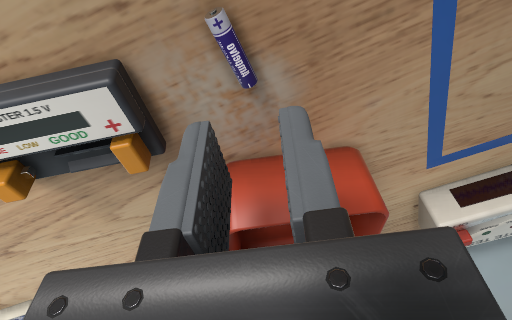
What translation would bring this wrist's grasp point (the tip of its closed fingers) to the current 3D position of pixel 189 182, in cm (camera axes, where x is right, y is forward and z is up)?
(-2.0, -3.5, -1.2)

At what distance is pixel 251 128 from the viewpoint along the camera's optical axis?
0.206 m

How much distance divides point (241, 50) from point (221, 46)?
0.035 ft

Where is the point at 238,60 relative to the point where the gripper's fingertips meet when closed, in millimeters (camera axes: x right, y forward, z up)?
(-8, 25, 47)

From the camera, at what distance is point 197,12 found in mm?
146

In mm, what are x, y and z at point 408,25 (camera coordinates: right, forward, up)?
(82, 163, 73)

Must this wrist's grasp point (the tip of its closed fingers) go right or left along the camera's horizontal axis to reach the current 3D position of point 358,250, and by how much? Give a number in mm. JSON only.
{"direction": "right", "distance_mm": 23}

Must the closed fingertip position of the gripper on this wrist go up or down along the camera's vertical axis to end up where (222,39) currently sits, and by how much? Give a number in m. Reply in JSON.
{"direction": "up", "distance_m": 0.054}

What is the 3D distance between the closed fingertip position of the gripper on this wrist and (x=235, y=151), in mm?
90

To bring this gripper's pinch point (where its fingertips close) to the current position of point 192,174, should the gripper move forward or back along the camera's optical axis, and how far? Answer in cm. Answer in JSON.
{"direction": "back", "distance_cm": 3.2}

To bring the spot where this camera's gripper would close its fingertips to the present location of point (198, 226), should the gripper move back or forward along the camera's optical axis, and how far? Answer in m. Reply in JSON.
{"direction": "back", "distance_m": 0.045}

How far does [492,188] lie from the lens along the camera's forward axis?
0.872 feet

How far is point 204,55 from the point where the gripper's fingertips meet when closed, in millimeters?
65

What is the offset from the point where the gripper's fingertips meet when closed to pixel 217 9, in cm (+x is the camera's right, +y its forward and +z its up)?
(-1.7, 1.1, 6.6)

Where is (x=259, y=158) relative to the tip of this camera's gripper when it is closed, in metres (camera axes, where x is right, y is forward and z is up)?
(0.004, 0.093, -0.004)

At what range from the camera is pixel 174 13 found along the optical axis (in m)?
0.145

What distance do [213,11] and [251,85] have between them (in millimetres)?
43

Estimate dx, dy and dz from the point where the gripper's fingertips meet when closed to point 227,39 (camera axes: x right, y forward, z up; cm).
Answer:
(-1.2, 1.6, 5.4)

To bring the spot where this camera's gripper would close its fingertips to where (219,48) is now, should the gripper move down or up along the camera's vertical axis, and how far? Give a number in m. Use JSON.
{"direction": "up", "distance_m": 0.054}
